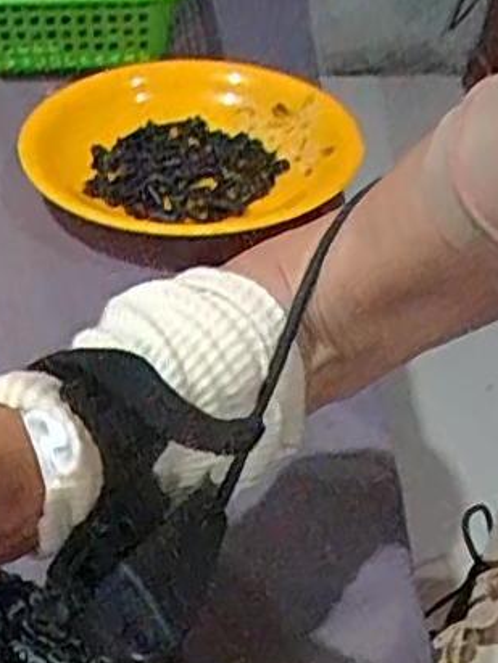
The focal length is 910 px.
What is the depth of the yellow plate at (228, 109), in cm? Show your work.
Opposite edges: (16, 148), (363, 148)
Actual size ≈ 26.1 cm
Size in pixels = 363 - 16 = 347 px
Distance from the camera = focal length * actual size / size in pixels = 910 * 26.1 / 347 = 68.4 cm
